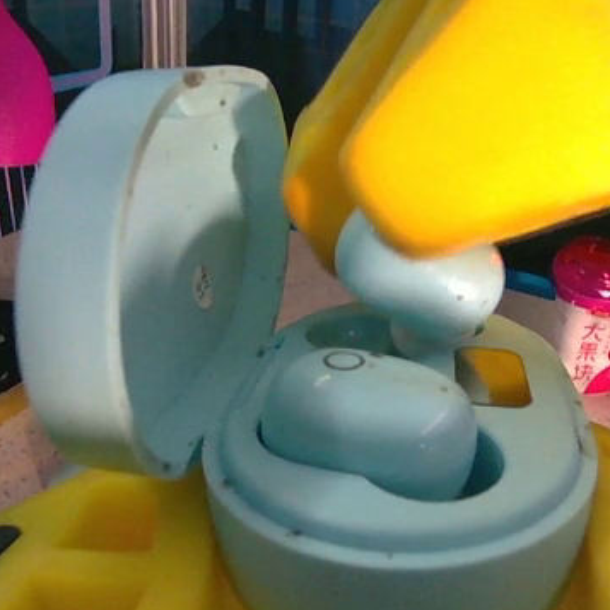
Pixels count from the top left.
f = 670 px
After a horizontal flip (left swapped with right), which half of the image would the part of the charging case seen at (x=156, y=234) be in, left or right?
right
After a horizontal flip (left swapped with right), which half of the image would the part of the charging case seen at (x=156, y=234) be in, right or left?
right
